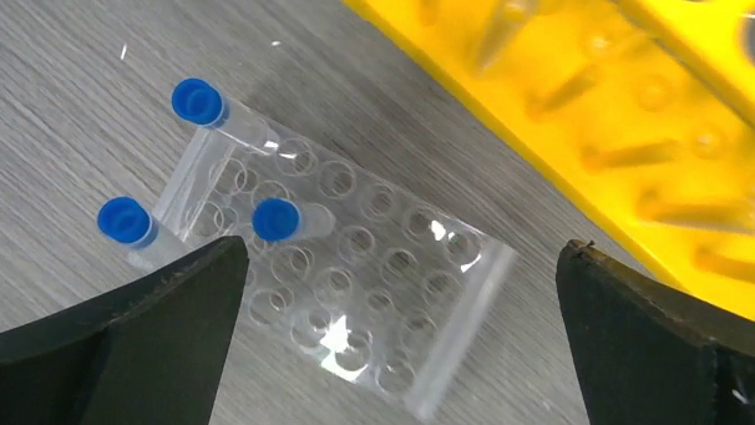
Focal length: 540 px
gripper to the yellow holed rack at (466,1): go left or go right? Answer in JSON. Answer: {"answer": "right"}
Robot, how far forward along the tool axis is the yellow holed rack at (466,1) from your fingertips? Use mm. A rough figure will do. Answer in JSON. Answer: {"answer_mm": 129}
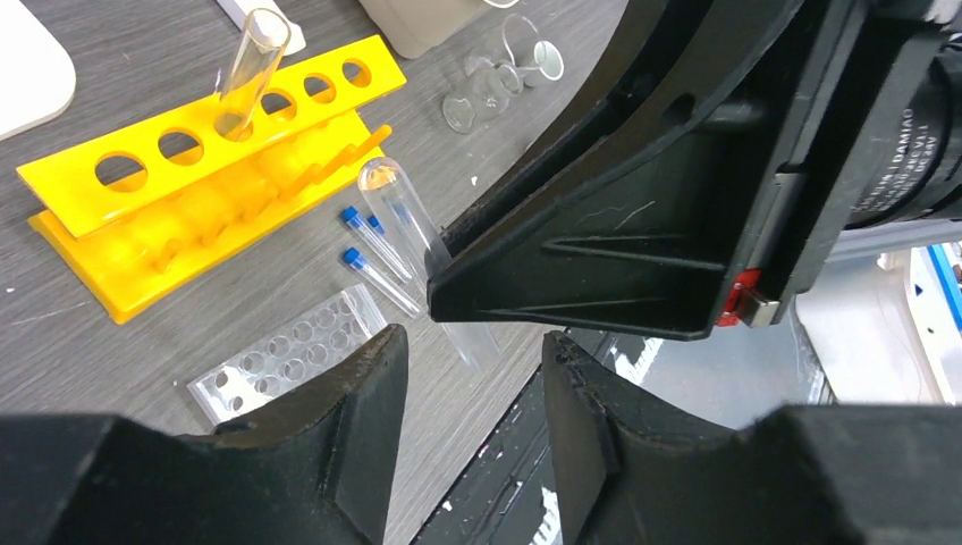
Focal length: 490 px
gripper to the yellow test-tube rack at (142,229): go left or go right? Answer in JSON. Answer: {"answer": "left"}
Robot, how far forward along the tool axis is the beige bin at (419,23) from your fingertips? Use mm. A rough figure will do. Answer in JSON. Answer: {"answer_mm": 362}
